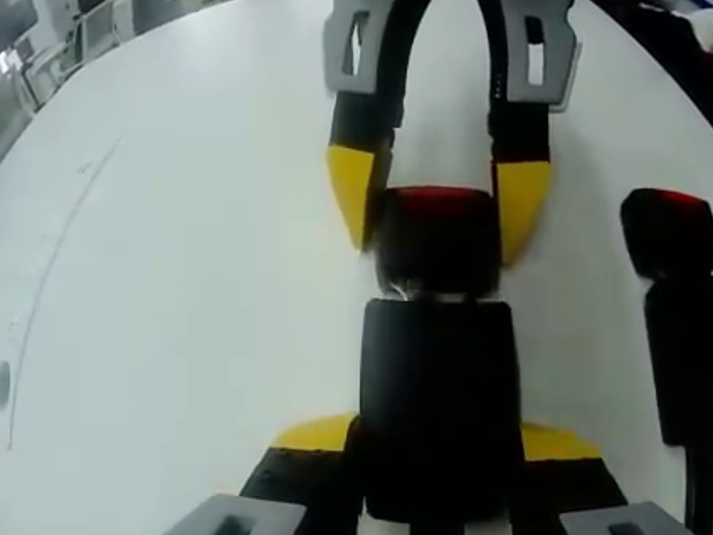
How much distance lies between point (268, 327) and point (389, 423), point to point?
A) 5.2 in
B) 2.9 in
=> B
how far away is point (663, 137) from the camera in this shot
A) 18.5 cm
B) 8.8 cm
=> A
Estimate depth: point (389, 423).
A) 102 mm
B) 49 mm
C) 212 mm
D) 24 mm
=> A
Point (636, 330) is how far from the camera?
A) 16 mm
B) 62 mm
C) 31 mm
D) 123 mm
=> D
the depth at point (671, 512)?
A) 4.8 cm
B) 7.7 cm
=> B
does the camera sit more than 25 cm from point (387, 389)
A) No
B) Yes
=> A
